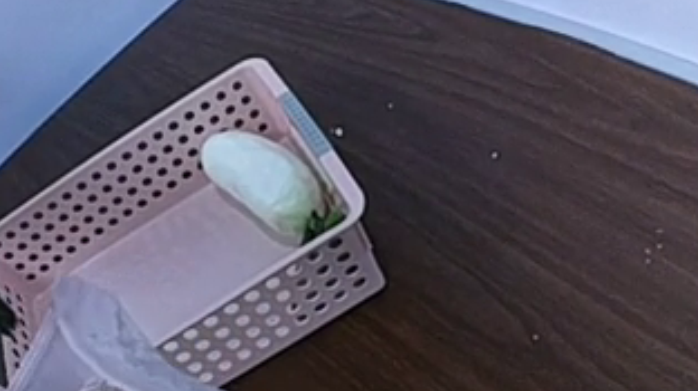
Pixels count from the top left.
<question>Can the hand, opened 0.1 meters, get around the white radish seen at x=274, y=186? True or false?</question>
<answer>True</answer>
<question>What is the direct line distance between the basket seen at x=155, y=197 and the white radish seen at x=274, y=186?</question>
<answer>I get 0.140 meters.</answer>
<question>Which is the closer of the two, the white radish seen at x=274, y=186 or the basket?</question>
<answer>The closer one is the white radish.</answer>
